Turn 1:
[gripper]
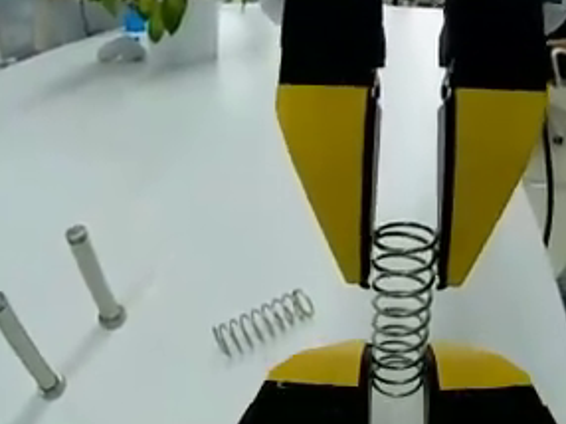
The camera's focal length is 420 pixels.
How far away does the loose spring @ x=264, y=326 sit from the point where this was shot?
21.5 centimeters
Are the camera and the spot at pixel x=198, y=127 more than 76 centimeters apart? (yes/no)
no
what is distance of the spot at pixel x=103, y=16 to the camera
130.8 centimeters
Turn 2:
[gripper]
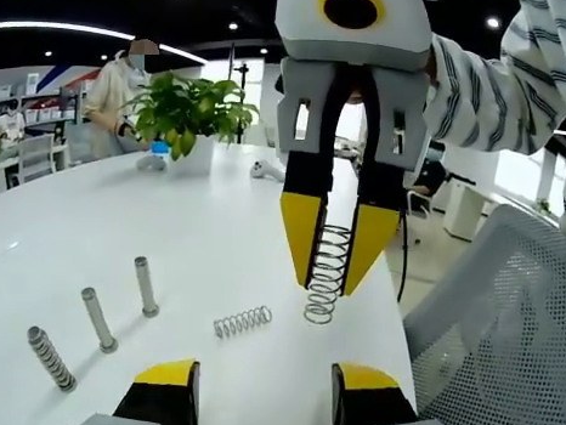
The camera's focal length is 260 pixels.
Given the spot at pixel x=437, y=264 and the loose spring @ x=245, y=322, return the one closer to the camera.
the loose spring @ x=245, y=322
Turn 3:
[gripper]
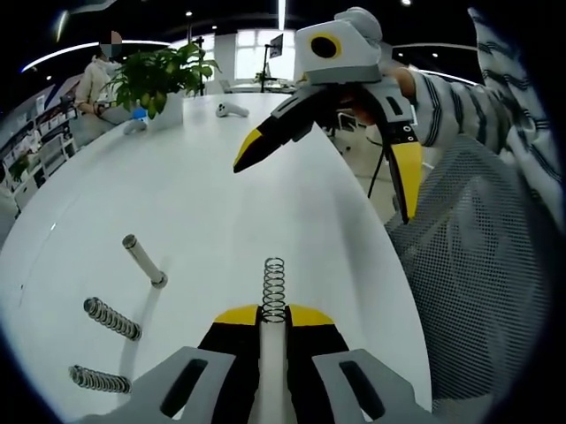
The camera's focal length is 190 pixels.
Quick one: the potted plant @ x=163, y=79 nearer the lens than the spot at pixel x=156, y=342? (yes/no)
no
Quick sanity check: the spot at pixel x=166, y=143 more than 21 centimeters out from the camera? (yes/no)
yes
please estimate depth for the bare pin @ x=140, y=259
11.2 centimeters
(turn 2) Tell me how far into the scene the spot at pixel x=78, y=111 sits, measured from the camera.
302.5 centimeters
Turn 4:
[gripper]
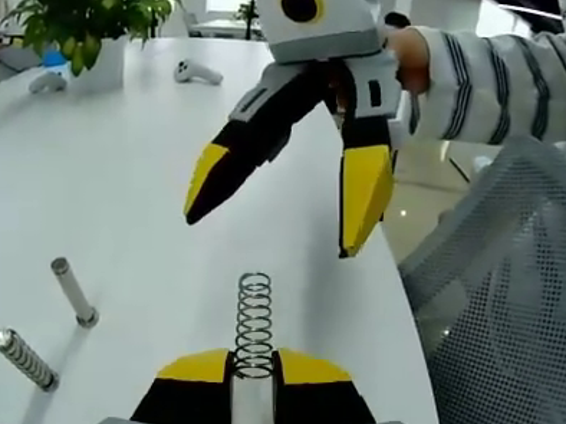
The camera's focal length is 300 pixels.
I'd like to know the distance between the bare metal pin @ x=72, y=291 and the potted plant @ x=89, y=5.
58.0 centimeters
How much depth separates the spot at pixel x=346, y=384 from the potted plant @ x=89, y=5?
32.6 centimeters
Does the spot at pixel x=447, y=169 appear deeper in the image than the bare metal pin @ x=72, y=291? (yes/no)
yes
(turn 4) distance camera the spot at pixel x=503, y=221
19.7 centimeters
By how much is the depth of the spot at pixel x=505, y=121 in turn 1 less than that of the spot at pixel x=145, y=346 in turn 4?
9.1 centimeters
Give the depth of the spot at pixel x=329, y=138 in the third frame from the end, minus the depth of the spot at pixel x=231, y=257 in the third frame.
-3.8 centimeters
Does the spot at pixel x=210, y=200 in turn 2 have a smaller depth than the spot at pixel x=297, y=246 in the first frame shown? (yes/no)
no
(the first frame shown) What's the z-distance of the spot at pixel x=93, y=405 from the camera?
17.4 centimeters
